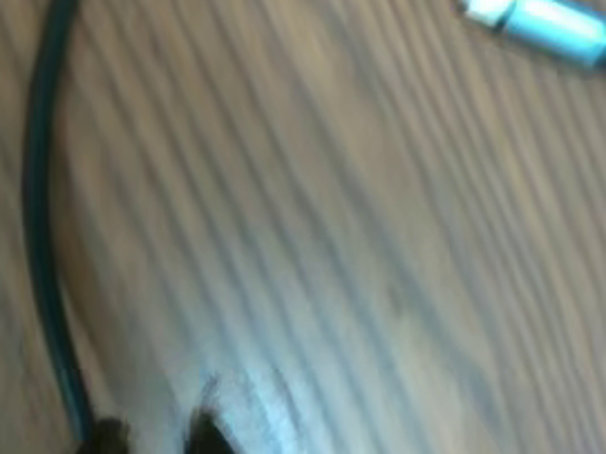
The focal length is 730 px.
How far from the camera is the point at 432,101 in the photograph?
154 millimetres

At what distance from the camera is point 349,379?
149mm

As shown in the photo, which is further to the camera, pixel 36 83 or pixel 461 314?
pixel 461 314

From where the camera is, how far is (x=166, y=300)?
0.445 ft

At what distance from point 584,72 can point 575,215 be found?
1.19 inches

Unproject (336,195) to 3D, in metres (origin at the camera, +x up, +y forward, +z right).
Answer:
(0.006, 0.147, 0.006)

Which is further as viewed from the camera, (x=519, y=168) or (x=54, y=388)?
(x=519, y=168)

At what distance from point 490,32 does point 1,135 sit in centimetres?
10.1

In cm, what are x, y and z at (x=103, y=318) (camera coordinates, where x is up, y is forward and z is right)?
(-1.7, 13.1, -3.7)

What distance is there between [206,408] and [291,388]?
0.017 metres

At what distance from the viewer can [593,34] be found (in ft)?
0.535

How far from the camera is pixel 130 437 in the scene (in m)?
0.134

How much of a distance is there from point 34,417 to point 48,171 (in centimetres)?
4.5

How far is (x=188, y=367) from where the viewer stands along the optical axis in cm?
13.7

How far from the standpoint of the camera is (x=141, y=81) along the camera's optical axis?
132mm

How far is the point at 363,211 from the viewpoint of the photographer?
0.490 ft

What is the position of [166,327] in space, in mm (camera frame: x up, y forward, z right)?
(-19, 136, -26)

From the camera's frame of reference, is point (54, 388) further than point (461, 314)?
No

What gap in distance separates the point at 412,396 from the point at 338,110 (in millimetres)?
60

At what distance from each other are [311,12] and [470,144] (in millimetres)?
43

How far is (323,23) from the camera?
5.70 inches
